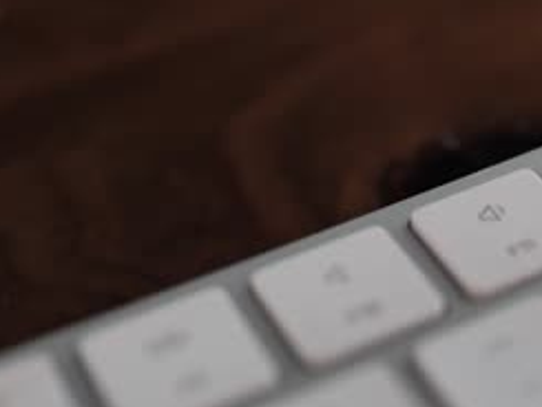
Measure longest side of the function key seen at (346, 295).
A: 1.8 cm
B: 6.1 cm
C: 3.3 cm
A

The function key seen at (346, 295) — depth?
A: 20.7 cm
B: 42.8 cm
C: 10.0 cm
A

